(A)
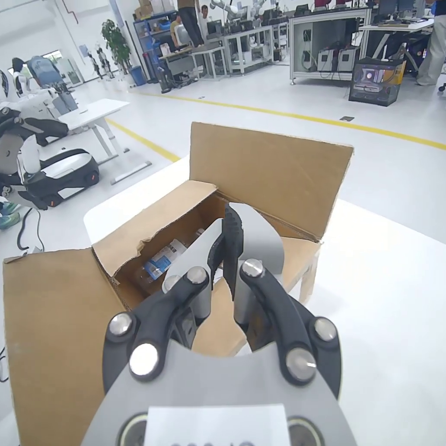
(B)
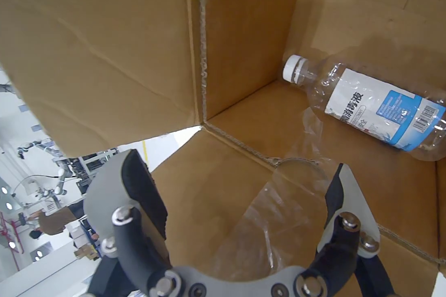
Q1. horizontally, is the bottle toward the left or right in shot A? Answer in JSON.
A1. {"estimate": "left"}

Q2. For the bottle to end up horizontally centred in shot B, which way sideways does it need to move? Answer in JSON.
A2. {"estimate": "left"}

